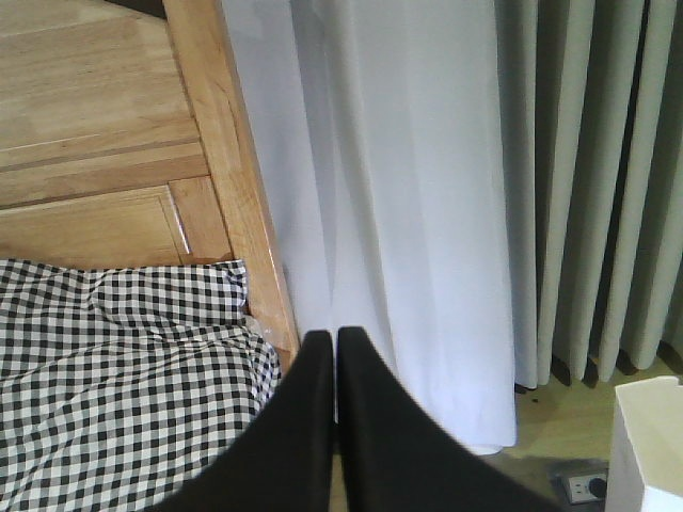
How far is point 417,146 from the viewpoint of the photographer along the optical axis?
0.884 meters

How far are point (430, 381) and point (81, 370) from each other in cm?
62.4

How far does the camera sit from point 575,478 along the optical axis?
42.18 inches

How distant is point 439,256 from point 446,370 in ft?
0.790

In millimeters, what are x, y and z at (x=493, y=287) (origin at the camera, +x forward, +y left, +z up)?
(977, -303, -99)

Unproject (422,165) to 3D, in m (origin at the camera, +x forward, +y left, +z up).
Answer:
(0.898, -0.158, 0.115)

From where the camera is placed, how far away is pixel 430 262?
964mm

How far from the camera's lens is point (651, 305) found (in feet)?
3.892

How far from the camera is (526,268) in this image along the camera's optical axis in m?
1.103

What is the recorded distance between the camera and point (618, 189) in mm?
1053

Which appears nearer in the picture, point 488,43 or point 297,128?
point 488,43

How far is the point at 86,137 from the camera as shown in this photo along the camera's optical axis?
2.495ft

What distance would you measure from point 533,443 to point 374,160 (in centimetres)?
77.5

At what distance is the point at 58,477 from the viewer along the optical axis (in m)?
0.625

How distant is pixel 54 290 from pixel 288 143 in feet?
1.416

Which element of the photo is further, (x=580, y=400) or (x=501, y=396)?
(x=580, y=400)

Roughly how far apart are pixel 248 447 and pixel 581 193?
1146 millimetres

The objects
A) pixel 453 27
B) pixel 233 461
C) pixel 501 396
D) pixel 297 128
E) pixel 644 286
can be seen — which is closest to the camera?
pixel 233 461

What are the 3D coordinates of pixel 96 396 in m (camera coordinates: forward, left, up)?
(0.681, 0.296, -0.207)

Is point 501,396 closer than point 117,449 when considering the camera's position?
No

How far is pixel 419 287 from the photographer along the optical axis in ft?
3.176

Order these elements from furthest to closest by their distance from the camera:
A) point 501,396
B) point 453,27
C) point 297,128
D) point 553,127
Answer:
point 501,396 > point 553,127 > point 297,128 > point 453,27

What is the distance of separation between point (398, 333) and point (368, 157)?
1.106 feet
